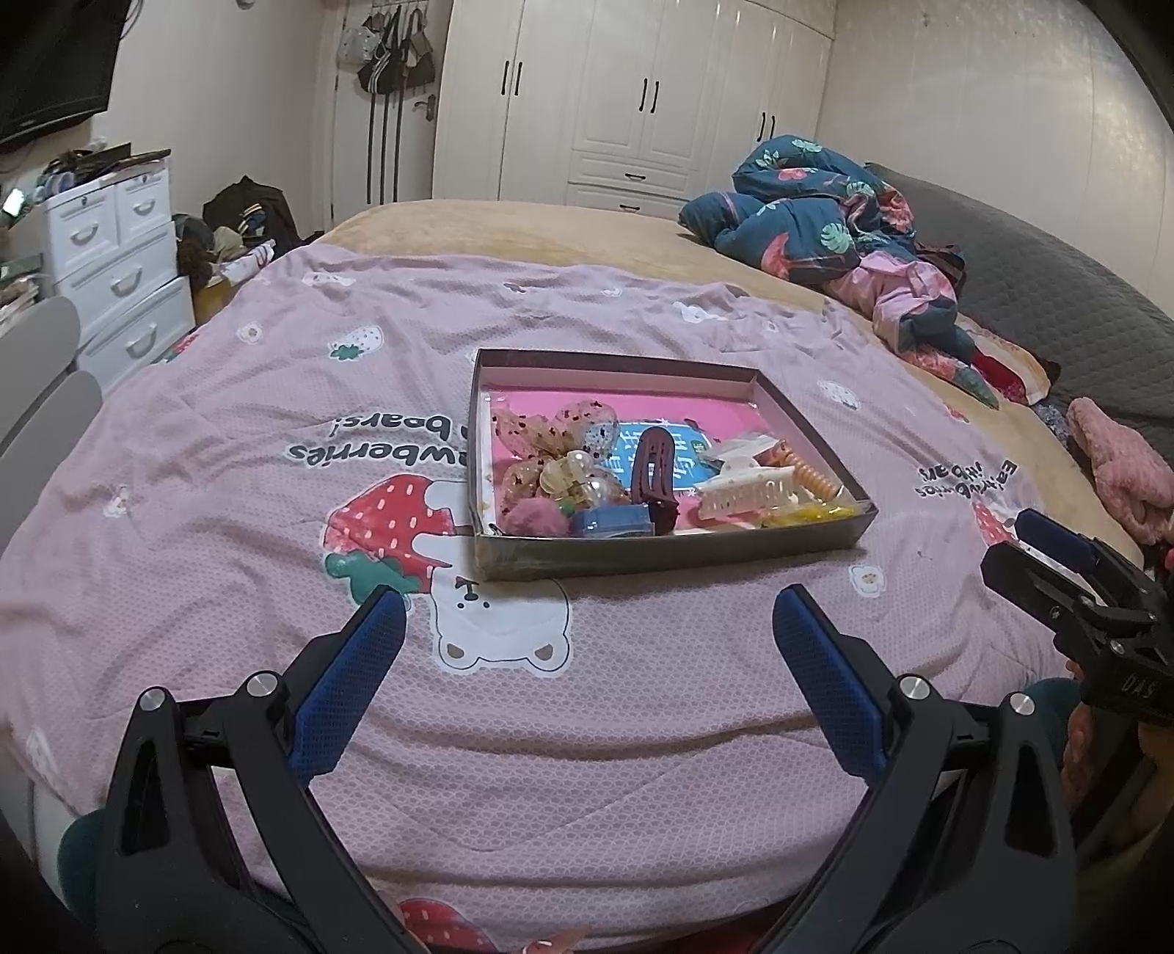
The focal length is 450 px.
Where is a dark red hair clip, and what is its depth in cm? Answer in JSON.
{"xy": [654, 470], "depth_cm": 34.4}
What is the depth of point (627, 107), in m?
2.004
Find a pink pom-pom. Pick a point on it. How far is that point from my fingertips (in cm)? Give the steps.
Where the fingertips would meet: pixel (585, 585), depth: about 13.1 cm
Pink pom-pom: pixel (536, 518), depth: about 25.2 cm
Ahead = object depth - fingertip depth = 25.2 - 13.1 = 12.1 cm
Right of the fingertips: about -2.8 cm
Down from the fingertips: about -0.6 cm
Distance = sqrt(ahead^2 + right^2 + down^2) = sqrt(12.1^2 + (-2.8)^2 + (-0.6)^2) = 12.4 cm
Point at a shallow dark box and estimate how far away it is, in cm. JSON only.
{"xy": [661, 552], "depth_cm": 26.1}
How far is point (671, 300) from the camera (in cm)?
66.8
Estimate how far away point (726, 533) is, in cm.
26.4
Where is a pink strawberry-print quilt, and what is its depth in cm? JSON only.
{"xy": [221, 558], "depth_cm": 21.3}
